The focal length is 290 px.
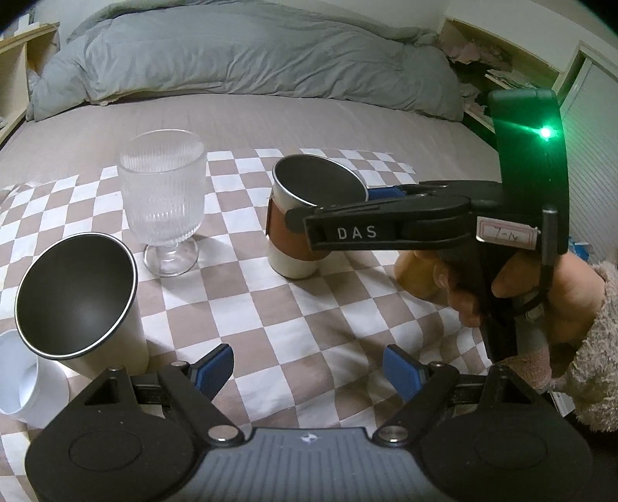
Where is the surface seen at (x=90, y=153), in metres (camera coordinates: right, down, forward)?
(-0.457, -0.269, 0.436)

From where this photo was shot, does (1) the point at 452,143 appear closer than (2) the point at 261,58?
No

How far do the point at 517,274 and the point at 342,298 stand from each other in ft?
0.620

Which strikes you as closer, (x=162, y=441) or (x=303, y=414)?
(x=162, y=441)

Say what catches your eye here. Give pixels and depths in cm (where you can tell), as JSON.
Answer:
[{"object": "grey duvet", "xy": [239, 57], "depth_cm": 70.3}, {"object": "checkered cloth", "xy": [270, 309], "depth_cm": 26.5}, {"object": "brown sleeve", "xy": [283, 238]}, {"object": "cream metal cup", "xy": [81, 305], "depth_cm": 15.0}, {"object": "white cup", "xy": [22, 382]}, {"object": "ribbed footed glass", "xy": [162, 197]}]

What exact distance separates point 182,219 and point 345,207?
135mm

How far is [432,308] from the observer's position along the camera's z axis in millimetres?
319

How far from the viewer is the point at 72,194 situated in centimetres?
27.5

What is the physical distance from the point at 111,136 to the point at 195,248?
0.497 meters

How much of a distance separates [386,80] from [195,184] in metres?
1.166

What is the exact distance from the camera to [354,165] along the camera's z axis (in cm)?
46.3

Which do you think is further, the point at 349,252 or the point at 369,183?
the point at 369,183

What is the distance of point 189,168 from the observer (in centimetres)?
18.2

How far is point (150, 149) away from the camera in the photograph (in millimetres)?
191

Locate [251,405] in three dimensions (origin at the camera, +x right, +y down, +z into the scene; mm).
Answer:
(-44, 97, 209)

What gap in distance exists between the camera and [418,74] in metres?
1.046

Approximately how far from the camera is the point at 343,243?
15.1 centimetres

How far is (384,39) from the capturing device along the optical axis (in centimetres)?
100.8
